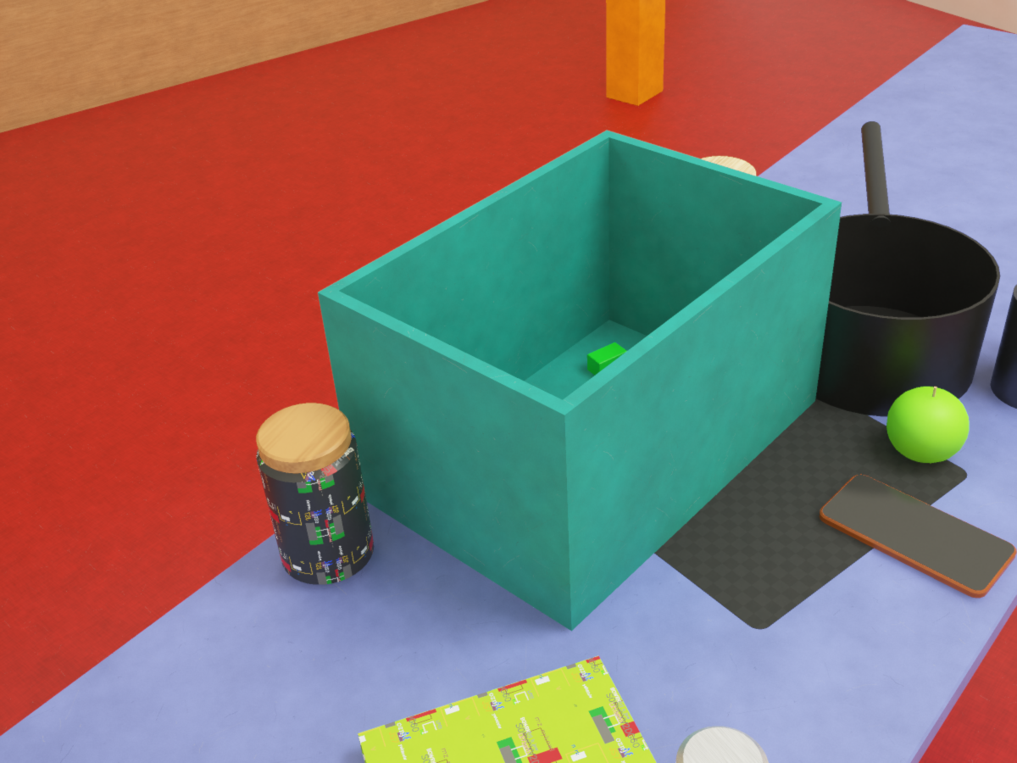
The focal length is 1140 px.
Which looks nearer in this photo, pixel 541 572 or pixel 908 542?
pixel 541 572

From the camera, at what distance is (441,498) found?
0.95 metres

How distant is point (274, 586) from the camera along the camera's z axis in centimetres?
96.5

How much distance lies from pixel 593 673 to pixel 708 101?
3.29 metres

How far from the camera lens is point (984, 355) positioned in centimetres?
117.2

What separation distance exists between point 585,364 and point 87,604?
1.37m

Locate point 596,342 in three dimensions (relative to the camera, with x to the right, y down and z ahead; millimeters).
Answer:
(94, -41, 1222)

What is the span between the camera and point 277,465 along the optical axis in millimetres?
885

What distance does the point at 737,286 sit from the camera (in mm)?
903

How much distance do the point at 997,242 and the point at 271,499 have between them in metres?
0.92

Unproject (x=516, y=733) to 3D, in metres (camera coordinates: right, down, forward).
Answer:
(0.006, 0.250, 0.807)

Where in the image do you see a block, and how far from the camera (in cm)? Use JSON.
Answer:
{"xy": [603, 357], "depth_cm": 116.5}

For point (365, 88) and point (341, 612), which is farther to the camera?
point (365, 88)

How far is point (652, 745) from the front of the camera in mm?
819

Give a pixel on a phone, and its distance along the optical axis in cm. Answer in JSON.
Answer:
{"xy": [919, 535], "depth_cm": 96.0}

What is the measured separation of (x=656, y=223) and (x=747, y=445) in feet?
0.82

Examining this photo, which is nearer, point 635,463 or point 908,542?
point 635,463

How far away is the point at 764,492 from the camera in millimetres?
1025

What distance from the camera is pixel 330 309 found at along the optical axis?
0.92 meters
